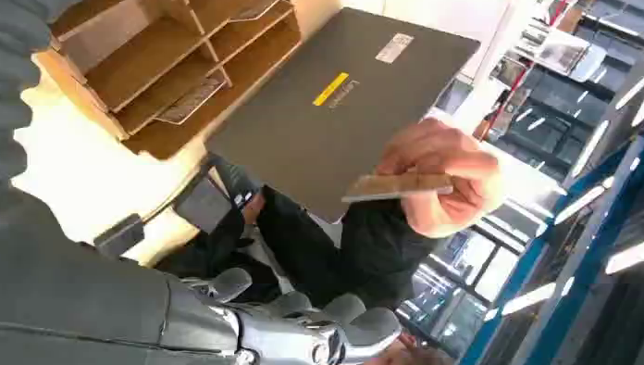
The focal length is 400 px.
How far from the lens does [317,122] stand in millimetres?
562

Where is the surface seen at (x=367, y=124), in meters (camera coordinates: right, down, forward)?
(0.060, -0.077, 0.544)

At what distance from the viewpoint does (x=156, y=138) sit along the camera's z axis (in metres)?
0.336

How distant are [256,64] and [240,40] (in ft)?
0.101

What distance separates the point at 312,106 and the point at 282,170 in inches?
4.61

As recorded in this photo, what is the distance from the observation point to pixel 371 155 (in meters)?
0.513

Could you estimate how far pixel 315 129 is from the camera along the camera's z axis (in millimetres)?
557

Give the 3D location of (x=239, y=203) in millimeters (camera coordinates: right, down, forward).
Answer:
(-166, 42, 790)

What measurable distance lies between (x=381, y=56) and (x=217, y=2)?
32.2cm

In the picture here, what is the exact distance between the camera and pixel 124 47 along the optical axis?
0.329 m

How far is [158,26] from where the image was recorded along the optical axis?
34.1 centimetres

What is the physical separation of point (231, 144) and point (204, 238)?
273 mm

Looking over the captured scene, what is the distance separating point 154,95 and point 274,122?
0.863ft

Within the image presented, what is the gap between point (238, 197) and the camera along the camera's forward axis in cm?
78.2

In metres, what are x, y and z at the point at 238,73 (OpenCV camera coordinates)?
(-0.080, -0.103, 0.378)

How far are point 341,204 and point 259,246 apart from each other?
0.458 metres

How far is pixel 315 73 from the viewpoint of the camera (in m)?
0.622

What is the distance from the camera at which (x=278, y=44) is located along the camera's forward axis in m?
0.401
